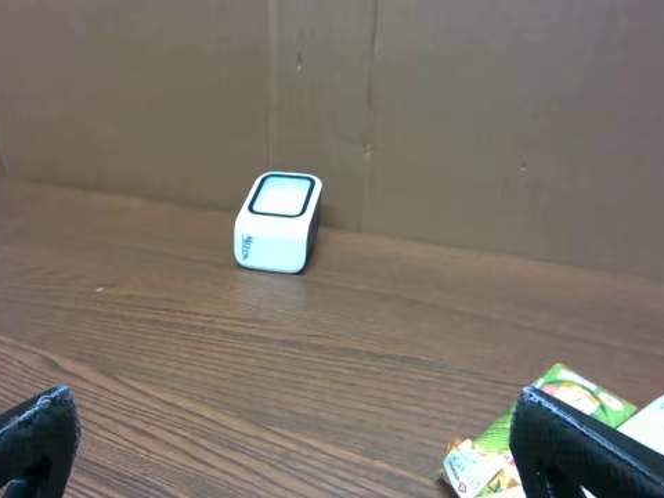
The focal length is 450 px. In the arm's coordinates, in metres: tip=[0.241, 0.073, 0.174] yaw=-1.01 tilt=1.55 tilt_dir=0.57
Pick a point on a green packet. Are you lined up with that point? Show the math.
Green packet: at (562, 382)
Spot straight below the gripper: below the picture
Gap right in the picture: about 0.185 m
Gap up in the picture: about 0.167 m
Picture right, in the arm's axes = (cos(yaw), sin(yaw)) = (cos(-1.01), sin(-1.01)) = (0.532, -0.847)
Picture up, in the arm's axes = (-sin(yaw), cos(yaw)) = (0.847, 0.532)
Move = gap right * picture right + gap up * picture up = 0.185 * (0.532, -0.847) + 0.167 * (0.847, 0.532) = (0.240, -0.068) m
New position = tip + move = (0.241, 0.073) + (0.240, -0.068) = (0.481, 0.005) m
Length of the move = sqrt(0.240^2 + (-0.068)^2) = 0.249 m
Lined up (within 0.02 m)? 0.249 >= 0.02, so no
